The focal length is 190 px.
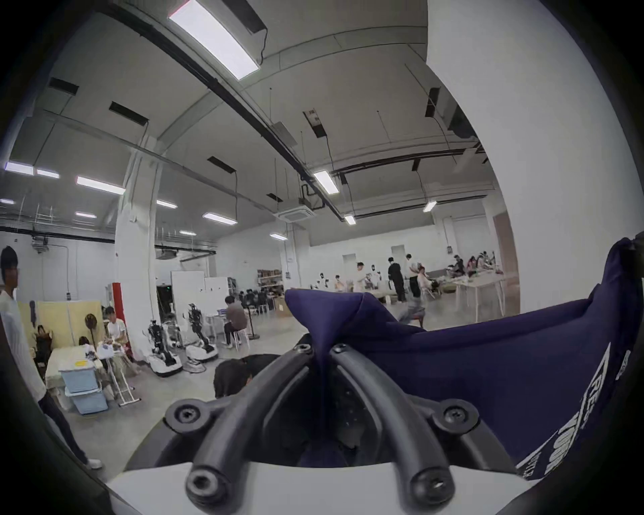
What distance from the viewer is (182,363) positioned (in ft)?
8.670

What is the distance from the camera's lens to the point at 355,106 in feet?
12.354

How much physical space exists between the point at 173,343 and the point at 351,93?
6434 millimetres

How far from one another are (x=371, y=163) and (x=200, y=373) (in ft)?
17.991

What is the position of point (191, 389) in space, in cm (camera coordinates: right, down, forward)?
(-186.4, 188.0, 186.9)

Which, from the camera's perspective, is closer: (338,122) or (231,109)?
(231,109)

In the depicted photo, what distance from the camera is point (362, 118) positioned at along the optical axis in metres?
4.192

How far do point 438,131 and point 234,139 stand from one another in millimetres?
6120

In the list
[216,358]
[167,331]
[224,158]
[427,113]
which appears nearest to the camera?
[167,331]

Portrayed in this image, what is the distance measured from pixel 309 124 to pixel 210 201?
5.236 m

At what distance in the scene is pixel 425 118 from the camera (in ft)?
13.083

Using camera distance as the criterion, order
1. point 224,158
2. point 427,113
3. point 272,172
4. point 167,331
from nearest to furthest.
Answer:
point 167,331, point 427,113, point 224,158, point 272,172

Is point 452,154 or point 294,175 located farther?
point 294,175

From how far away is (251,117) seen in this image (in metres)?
2.069

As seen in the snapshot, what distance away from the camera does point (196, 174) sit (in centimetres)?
379.1

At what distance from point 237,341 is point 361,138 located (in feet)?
21.379

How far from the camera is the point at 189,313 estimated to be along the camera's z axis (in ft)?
10.503

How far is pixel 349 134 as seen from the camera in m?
4.782

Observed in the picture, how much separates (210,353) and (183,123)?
16.053 feet

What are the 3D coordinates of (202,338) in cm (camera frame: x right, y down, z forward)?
(-241.2, 162.3, 313.7)

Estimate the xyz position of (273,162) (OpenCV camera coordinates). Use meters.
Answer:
(-1.594, -3.158, 5.660)

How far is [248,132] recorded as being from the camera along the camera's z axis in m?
4.096
